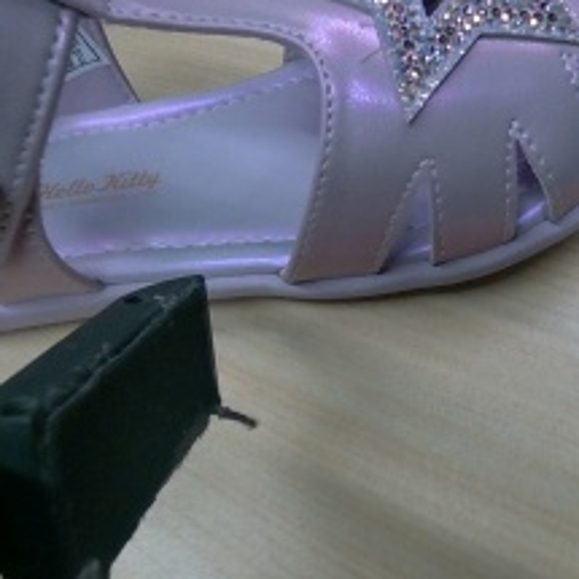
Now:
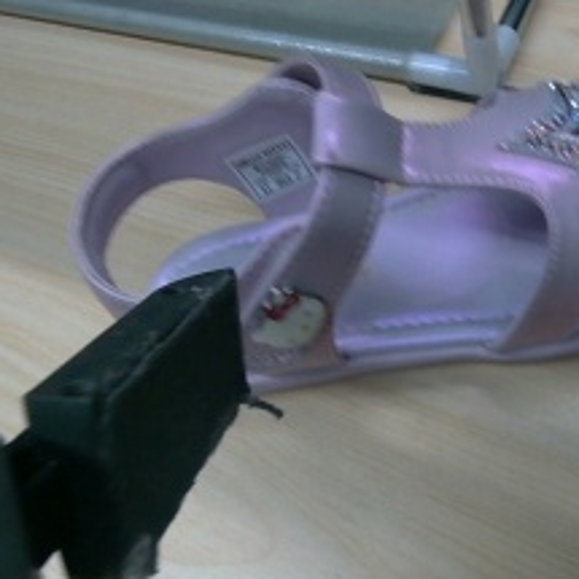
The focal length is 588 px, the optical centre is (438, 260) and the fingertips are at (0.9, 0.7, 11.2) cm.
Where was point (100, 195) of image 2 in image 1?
out of view
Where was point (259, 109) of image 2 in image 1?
out of view
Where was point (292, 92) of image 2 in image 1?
out of view
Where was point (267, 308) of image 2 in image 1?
out of view
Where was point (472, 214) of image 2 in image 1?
[296, 113]
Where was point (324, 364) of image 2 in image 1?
[63, 291]
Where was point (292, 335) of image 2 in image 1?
out of view
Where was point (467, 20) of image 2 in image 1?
out of view
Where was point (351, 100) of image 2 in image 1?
out of view
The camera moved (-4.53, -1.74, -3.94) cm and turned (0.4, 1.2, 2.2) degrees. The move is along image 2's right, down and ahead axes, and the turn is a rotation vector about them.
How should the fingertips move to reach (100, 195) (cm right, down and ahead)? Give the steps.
Match in image 1: out of view, so can't triangulate
Depth by eye ≈ 13.9 cm
Right of the camera = (x − centre x) × depth / focal length = (100 − 438) × 13.9 / 588 = -8.0 cm
Down from the camera = (y − centre y) × depth / focal length = (195 − 260) × 13.9 / 588 = -1.5 cm
From the fingertips = (right, down, depth) − fingertips = (-8.0, -1.5, 13.9) − (0.9, 0.7, 11.2) = (-8.9, -2.2, 2.7) cm
Between the fingers? no
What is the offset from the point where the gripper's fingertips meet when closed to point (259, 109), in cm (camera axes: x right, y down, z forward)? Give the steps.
Match in image 1: out of view, so can't triangulate
Depth by eye ≈ 14.5 cm
Right of the camera = (x − centre x) × depth / focal length = (259 − 438) × 14.5 / 588 = -4.4 cm
Down from the camera = (y − centre y) × depth / focal length = (109 − 260) × 14.5 / 588 = -3.7 cm
From the fingertips = (right, down, depth) − fingertips = (-4.4, -3.7, 14.5) − (0.9, 0.7, 11.2) = (-5.3, -4.4, 3.3) cm
Between the fingers? no
